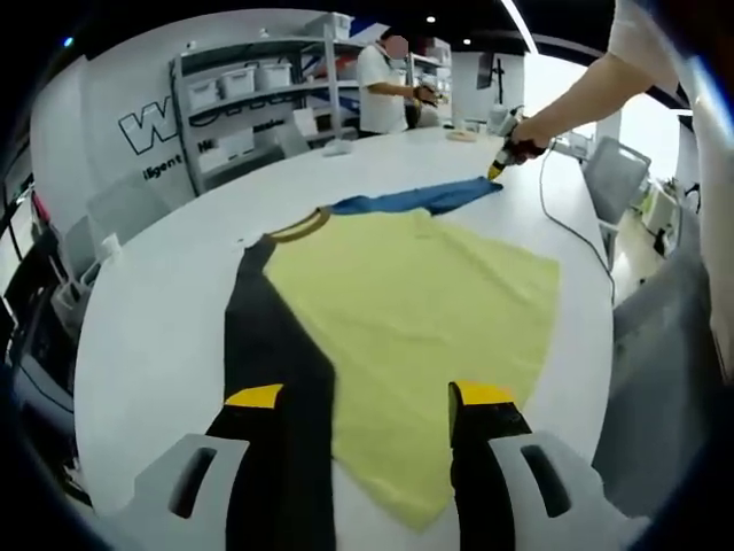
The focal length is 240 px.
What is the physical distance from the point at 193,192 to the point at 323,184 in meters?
2.160

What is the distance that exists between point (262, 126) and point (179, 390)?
2.826 meters

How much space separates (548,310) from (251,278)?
0.381 meters

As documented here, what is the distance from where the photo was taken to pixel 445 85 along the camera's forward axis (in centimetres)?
344.2

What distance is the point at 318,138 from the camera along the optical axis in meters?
2.150

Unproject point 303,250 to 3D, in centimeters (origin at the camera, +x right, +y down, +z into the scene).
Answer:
(-10.2, -3.7, 35.6)

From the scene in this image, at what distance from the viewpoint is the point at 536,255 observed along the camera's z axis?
31.5 centimetres

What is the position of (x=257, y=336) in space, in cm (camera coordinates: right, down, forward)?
(-11.8, 6.3, 22.7)

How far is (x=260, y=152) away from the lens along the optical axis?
1771mm

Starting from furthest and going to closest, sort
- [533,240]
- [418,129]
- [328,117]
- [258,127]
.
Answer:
[328,117]
[258,127]
[418,129]
[533,240]

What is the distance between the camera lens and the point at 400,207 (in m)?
0.445

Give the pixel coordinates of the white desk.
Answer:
[148, 333]

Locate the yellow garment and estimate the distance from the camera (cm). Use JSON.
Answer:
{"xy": [413, 333], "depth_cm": 23.3}

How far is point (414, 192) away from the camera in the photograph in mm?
511

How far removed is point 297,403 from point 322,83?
8.645 ft

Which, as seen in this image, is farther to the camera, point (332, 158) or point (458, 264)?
point (332, 158)

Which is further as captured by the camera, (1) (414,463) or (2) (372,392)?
(2) (372,392)

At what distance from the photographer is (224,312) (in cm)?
27.2

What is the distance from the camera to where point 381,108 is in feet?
4.268
